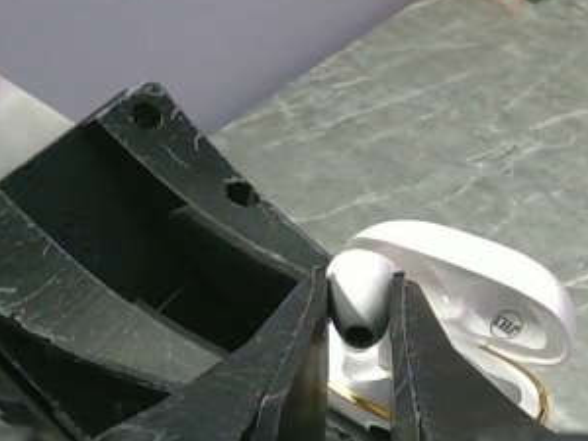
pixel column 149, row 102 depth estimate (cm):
21.0
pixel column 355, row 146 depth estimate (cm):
63.9
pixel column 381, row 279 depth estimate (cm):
14.4
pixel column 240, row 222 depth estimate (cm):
19.9
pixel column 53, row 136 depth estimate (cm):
22.0
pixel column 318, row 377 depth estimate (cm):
12.0
